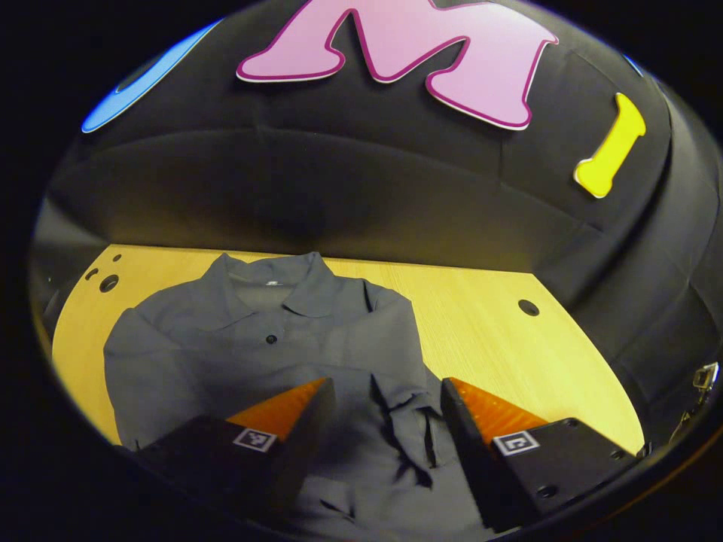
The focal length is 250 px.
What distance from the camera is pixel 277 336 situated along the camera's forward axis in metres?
0.285

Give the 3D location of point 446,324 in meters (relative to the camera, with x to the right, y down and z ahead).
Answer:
(0.129, 0.094, 0.342)

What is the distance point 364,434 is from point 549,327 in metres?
0.401

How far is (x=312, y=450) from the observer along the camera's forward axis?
0.079m

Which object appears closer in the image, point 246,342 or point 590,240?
point 246,342

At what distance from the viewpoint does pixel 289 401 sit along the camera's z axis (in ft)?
0.350

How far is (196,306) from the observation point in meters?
0.289

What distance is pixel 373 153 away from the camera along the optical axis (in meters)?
0.264

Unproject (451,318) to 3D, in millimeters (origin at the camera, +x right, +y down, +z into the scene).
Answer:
(141, 86, 354)

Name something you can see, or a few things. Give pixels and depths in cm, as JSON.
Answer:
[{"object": "grey shirt", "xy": [263, 339], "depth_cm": 27.8}, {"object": "wooden table", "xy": [497, 339], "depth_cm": 31.9}]

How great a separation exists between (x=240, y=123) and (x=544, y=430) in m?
0.377

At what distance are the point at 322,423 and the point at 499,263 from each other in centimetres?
51.1

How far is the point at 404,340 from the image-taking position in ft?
0.974

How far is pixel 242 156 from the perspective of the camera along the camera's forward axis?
0.248 metres

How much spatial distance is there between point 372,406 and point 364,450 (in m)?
0.058

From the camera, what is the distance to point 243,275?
1.158 feet

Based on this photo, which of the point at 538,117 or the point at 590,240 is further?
the point at 590,240

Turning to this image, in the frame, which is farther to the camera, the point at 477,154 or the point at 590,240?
the point at 590,240
